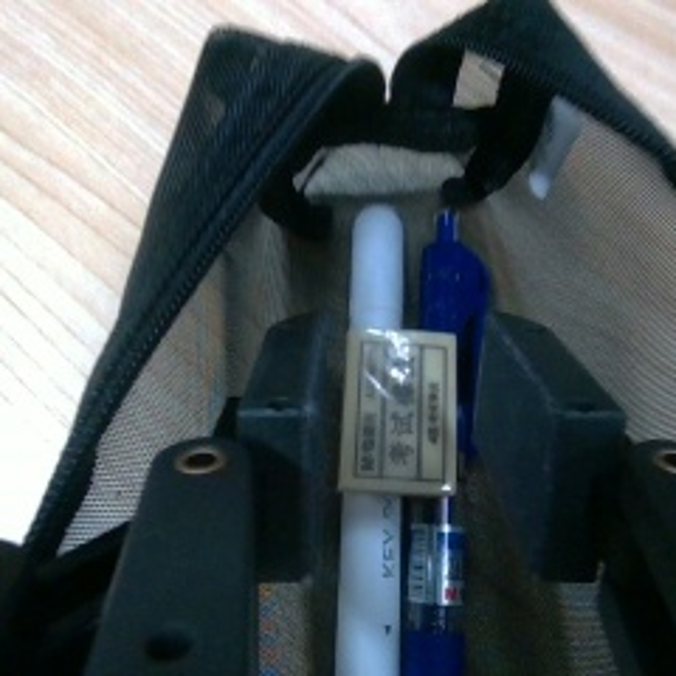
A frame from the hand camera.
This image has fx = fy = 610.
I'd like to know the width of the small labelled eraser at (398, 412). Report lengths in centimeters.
Roughly 1.8cm.
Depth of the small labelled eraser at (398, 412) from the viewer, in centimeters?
Roughly 9.8cm.
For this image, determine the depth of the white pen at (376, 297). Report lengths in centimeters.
Roughly 12.4cm.
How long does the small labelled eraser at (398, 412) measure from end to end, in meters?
Roughly 0.028m.
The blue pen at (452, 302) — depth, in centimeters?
Roughly 12.7cm.
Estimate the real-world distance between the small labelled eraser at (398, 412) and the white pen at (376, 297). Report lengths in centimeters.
Roughly 3.3cm.
